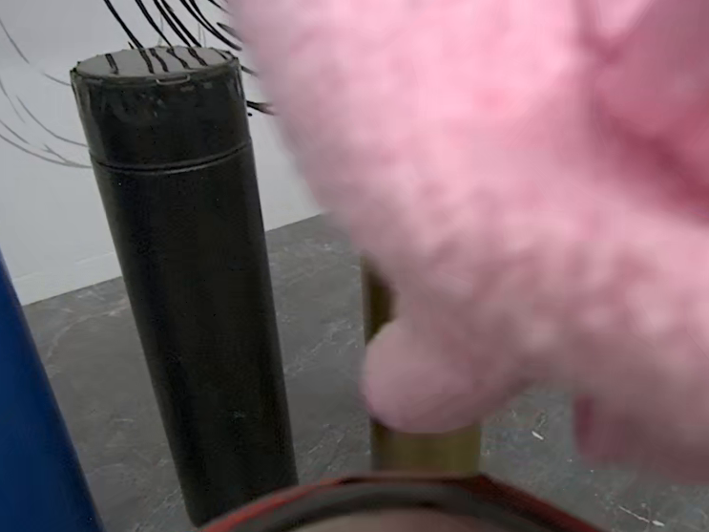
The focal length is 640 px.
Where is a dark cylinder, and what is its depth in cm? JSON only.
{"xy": [159, 98], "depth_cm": 23.1}
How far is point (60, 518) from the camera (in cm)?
26.6
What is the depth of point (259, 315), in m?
0.299
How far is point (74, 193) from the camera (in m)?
0.586
